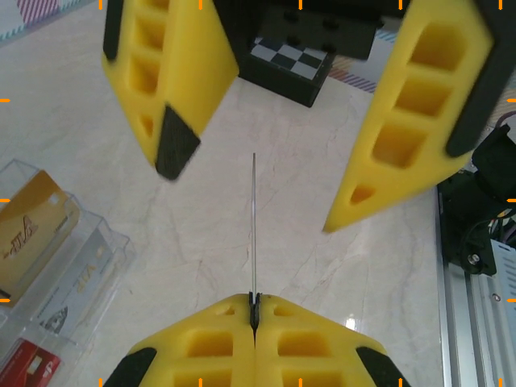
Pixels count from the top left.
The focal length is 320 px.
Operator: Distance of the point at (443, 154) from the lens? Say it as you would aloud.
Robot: Seven centimetres.
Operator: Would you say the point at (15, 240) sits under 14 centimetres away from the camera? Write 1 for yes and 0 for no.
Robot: 0
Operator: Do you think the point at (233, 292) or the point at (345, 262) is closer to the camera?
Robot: The point at (233, 292).
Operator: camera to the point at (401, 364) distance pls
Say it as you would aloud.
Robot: Thirty-two centimetres.
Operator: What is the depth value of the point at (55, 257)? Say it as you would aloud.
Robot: Twenty-seven centimetres.
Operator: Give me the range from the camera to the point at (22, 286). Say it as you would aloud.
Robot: Twenty-five centimetres.
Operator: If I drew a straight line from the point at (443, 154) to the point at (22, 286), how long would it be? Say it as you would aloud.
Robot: Thirty centimetres.
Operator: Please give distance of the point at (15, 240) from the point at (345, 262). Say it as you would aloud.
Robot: Thirty-three centimetres.
